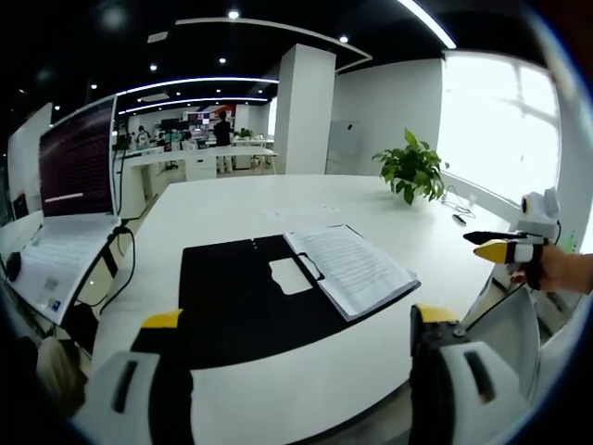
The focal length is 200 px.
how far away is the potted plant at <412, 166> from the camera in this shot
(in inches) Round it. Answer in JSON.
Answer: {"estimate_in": 32}
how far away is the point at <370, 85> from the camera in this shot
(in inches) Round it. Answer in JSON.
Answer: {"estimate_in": 106}
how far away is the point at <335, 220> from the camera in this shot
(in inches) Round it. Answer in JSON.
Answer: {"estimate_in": 26}
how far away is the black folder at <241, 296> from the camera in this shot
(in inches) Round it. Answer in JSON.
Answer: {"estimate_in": 13}
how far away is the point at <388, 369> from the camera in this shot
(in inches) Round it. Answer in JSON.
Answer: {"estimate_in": 8}
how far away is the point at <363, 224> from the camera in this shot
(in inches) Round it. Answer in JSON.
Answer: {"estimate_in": 25}
